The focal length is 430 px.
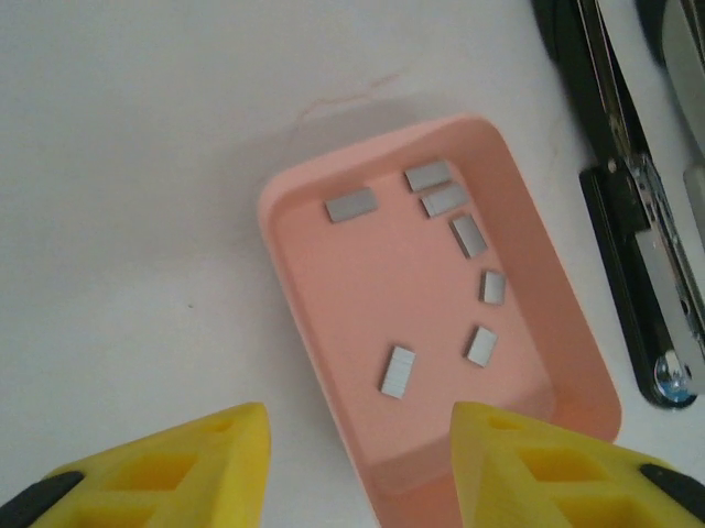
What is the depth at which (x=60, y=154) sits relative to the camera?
22.8 cm

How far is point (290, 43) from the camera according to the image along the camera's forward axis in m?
0.256

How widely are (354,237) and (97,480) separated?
0.190m

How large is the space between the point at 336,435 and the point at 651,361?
0.188 metres

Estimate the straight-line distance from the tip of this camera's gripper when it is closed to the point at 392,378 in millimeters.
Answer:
144

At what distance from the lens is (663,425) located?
0.255 metres

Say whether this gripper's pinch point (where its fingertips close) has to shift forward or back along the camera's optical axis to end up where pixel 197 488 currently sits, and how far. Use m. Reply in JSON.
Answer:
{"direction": "back", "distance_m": 0.033}

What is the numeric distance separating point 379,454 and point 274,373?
0.230 feet

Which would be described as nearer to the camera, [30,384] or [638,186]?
[30,384]

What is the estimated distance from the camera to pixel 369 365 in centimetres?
23.4

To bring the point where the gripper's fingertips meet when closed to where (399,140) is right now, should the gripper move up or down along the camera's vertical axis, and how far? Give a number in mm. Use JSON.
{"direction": "up", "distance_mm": 98}

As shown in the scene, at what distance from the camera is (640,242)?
0.247 metres

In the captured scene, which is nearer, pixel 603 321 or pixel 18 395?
pixel 18 395

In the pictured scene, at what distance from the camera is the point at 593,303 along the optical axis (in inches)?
10.23

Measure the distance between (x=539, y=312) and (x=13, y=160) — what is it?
29.2 cm

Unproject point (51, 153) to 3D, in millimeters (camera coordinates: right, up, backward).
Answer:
(-160, 58, -227)

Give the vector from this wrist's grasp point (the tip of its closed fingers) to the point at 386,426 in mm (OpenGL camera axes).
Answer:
(16, -52, -137)

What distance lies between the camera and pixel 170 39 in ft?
0.804

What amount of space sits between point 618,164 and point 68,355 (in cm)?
31.4

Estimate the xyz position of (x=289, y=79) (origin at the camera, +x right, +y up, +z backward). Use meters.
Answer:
(-0.037, 0.107, -0.252)

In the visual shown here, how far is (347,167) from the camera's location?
0.729 ft

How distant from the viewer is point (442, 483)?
0.225 meters

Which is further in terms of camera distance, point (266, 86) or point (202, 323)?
point (266, 86)

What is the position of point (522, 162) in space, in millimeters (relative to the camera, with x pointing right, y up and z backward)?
(105, 63, -267)
